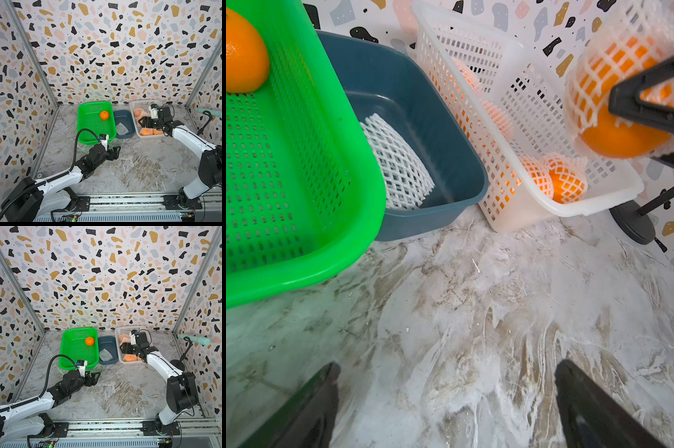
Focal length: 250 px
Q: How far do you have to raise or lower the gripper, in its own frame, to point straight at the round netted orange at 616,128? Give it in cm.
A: up 7.1 centimeters
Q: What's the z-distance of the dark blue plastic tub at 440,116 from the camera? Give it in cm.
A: ~31.3 centimeters
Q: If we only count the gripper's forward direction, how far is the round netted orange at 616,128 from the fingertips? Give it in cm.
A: ~11.8 centimeters
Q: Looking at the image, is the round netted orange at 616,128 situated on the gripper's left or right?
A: right
